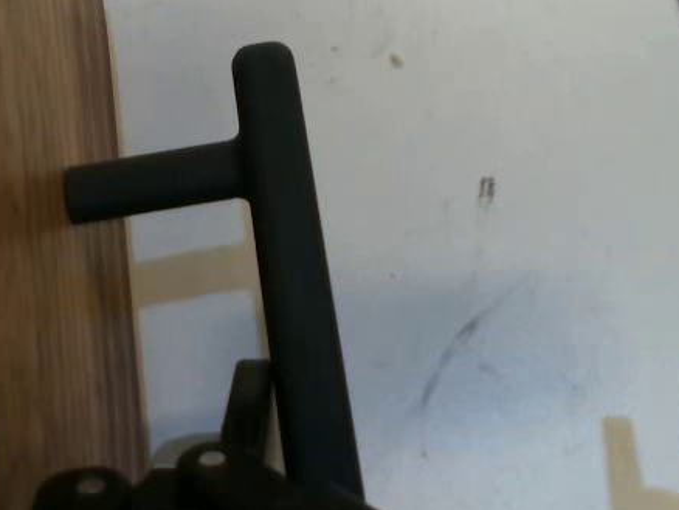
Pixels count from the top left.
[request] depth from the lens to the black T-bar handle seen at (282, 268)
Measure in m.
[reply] 0.180 metres
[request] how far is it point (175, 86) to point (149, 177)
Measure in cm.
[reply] 9.7 centimetres
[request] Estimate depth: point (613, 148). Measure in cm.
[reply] 27.1 centimetres
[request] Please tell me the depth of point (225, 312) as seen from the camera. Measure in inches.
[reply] 10.5 inches
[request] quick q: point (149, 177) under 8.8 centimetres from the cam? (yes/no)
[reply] No
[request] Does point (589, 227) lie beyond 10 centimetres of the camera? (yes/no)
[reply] Yes
